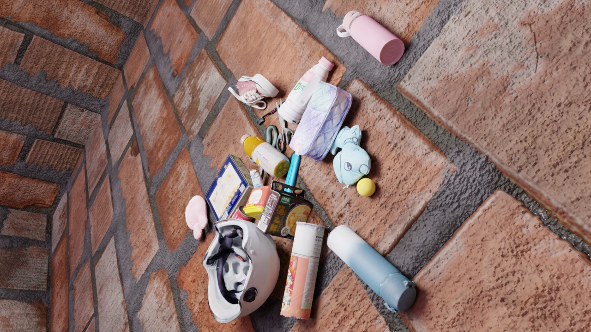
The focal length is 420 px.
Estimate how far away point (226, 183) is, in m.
1.320
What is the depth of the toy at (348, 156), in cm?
98.5
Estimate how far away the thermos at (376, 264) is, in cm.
85.1
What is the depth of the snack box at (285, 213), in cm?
105.6
